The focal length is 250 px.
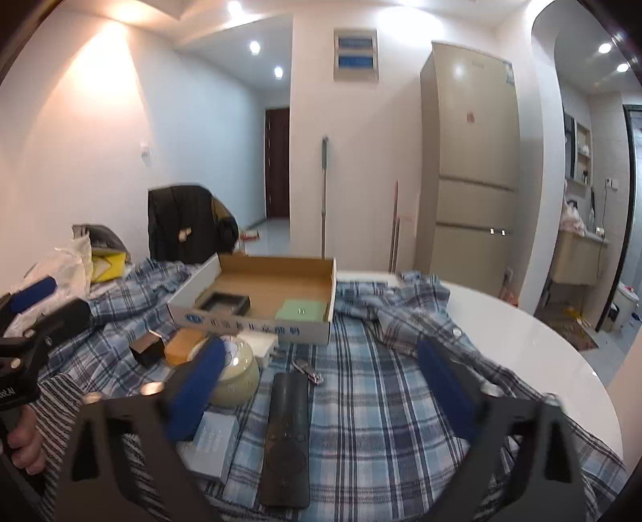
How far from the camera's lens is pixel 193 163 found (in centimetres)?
228.0

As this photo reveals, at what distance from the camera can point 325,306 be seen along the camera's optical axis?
38.2cm

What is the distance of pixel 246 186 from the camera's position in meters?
3.68

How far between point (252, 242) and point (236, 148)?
4.688 ft

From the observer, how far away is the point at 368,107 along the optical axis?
143.8 centimetres

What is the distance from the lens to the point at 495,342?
0.29 metres

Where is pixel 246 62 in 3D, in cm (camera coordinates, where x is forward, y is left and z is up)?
(225.8, 94.3, 265.3)

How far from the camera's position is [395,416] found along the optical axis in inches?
7.95

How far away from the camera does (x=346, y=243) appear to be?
1.81 meters

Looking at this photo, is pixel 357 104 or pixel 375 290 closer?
pixel 375 290

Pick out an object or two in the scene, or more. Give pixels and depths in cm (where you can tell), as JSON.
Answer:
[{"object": "white round table", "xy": [533, 340]}, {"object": "green pouch", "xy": [301, 310], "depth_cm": 36.9}, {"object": "black cube", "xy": [147, 346], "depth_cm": 23.6}, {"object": "pale flat box", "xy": [212, 447], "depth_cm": 14.5}, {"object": "round cream tin", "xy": [236, 371], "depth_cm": 20.3}, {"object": "shallow cardboard box", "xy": [256, 326], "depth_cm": 30.3}]

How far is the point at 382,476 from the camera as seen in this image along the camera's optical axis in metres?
0.14

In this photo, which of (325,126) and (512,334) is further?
(325,126)

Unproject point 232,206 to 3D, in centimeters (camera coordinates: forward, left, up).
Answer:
(331.9, 125.0, 88.5)

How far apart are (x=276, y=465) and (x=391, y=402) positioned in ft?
0.43

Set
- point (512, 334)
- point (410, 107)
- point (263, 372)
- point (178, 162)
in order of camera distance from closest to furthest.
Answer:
point (263, 372)
point (512, 334)
point (410, 107)
point (178, 162)

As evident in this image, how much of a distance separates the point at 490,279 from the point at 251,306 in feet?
4.72

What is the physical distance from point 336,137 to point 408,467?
1.79m
